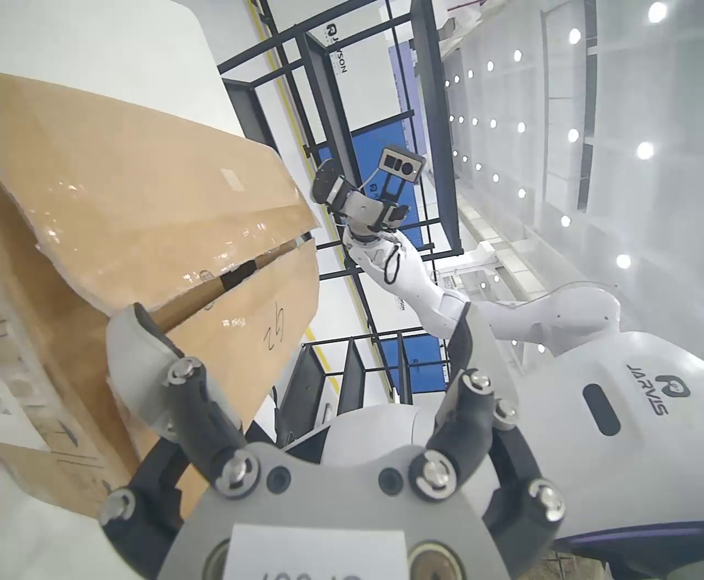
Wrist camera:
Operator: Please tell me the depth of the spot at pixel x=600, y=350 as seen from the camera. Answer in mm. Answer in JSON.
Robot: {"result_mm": 345}
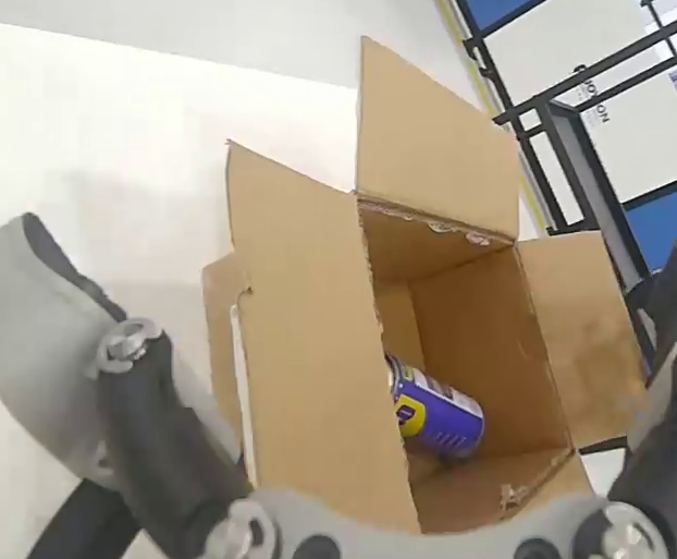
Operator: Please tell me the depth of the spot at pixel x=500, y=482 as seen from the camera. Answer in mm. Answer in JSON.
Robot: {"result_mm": 461}
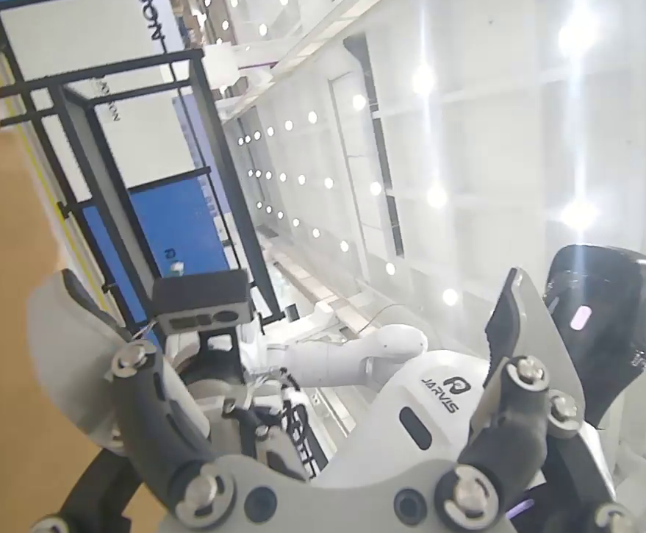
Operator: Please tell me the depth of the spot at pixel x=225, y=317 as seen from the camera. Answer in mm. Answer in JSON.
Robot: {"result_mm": 253}
